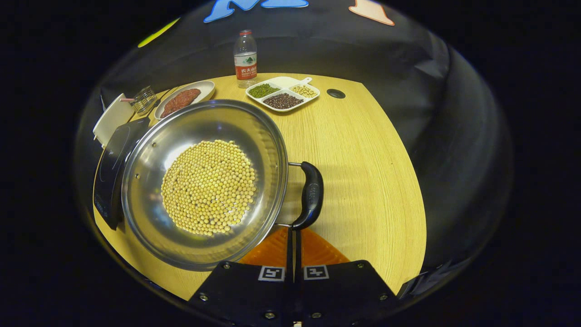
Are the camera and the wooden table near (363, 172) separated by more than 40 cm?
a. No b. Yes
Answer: a
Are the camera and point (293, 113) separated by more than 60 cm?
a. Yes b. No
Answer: b
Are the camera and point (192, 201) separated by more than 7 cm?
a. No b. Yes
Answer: b
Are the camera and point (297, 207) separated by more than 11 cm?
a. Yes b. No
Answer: a
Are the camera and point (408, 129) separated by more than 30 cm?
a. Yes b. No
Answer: a
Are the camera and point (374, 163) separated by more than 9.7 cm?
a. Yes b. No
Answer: a
